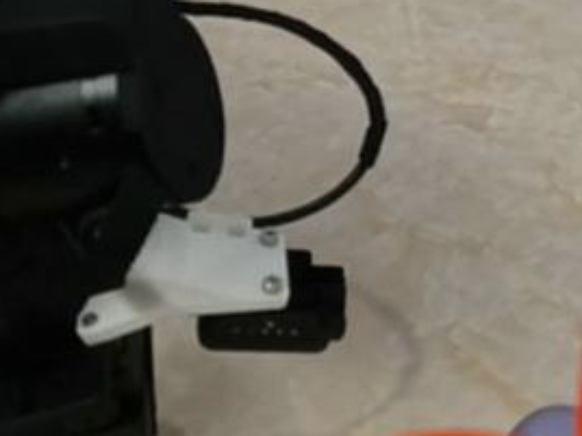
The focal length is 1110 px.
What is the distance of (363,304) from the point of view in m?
0.527

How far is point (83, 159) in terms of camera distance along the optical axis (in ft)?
0.998

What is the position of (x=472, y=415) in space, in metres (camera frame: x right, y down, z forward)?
(0.075, 0.083, 0.455)

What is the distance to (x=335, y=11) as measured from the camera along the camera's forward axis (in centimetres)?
78.4

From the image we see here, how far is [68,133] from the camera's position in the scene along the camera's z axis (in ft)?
0.991

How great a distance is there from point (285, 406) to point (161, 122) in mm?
210

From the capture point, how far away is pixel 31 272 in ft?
1.190

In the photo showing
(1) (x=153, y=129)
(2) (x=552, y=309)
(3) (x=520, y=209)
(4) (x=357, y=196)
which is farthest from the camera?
(4) (x=357, y=196)

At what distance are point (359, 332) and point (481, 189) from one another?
11.8cm

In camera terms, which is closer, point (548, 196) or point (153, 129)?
point (153, 129)

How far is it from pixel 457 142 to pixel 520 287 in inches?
5.20

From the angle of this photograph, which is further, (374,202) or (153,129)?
(374,202)

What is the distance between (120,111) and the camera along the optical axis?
0.975 feet

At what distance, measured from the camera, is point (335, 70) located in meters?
0.715

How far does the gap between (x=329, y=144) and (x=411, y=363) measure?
0.632ft

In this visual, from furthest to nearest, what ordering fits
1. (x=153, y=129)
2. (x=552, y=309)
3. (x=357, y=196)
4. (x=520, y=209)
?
(x=357, y=196), (x=520, y=209), (x=552, y=309), (x=153, y=129)

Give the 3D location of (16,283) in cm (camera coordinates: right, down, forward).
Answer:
(-9.0, 2.1, 36.1)

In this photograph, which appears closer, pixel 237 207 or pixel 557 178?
pixel 557 178

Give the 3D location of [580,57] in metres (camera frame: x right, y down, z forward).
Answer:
(0.179, -0.100, 0.666)

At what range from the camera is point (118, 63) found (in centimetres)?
29.6

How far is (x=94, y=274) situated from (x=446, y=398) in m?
0.169

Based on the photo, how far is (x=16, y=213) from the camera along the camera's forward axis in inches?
12.76

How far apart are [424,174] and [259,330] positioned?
23.5 cm
